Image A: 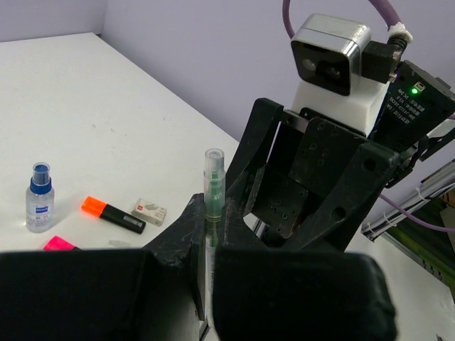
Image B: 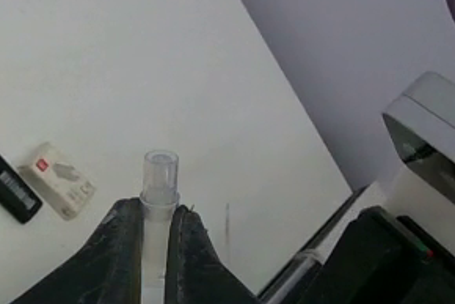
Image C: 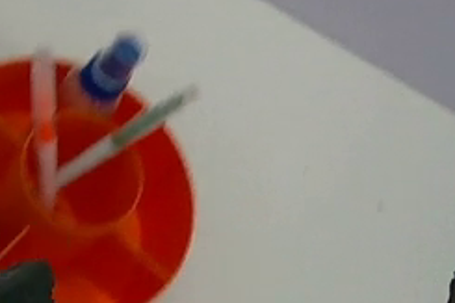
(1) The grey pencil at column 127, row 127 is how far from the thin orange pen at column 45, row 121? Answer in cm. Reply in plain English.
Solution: About 4.1 cm.
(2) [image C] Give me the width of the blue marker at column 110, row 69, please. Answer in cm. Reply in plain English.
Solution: My estimate is 2.3 cm.
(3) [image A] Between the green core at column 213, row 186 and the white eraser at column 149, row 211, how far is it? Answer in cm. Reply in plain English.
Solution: Somewhere around 39.9 cm.
